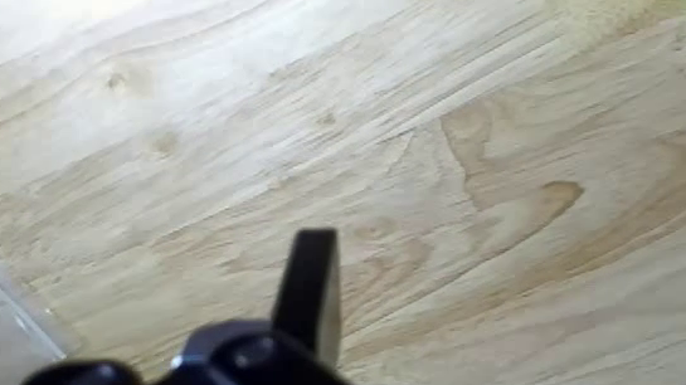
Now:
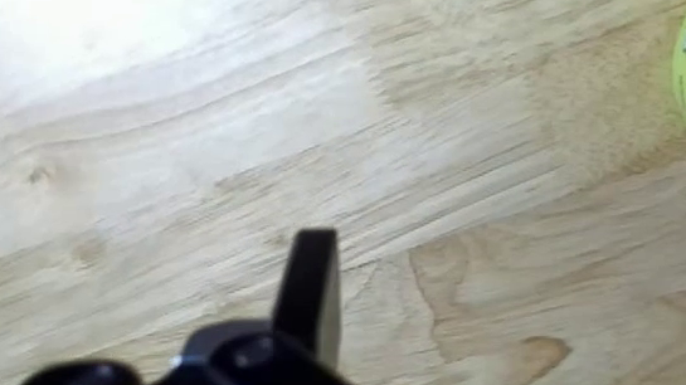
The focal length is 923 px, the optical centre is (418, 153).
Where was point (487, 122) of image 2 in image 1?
[499, 0]
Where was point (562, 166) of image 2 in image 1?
[565, 33]
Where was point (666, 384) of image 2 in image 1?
[665, 211]
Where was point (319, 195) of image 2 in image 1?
[359, 77]
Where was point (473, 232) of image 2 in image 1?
[494, 96]
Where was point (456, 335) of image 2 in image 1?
[485, 186]
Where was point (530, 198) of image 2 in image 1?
[540, 63]
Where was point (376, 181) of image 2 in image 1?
[408, 60]
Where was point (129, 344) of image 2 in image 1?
[206, 220]
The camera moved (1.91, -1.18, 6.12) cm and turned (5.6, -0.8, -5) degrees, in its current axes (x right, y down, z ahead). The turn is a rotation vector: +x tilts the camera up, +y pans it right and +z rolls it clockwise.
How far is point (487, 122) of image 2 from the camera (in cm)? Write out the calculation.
Match in image 1: (499, 0)
Lens distortion: small
With the camera's turn undone = (499, 0) rotated by (-5.6, 0.8, 5) degrees = (520, 99)
Shift in x = 520 - 487 = 33 px
Pixels from centre = 520 - 418 = 102 px
Depth = (focal length × move right - pixels from centre × move ahead) / shift = (923 × 1.91 - 102 × 6.12) / 33 = (1762.93 - 624.24) / 33 = 1138.69 / 33 = 34.5 cm
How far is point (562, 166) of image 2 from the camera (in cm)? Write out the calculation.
Match in image 1: (565, 33)
Lens distortion: small
With the camera's turn undone = (565, 33) rotated by (-5.6, 0.8, 5) degrees = (583, 137)
Shift in y = 137 - 166 = -29 px
Pixels from centre = 137 - 153 = -16 px
Depth = (focal length × move down - pixels from centre × move ahead) / shift = (923 × (-1.18) - (-16) × 6.12) / (-29) = (-1089.14 - (-97.92)) / (-29) = -991.22 / (-29) = 34.2 cm
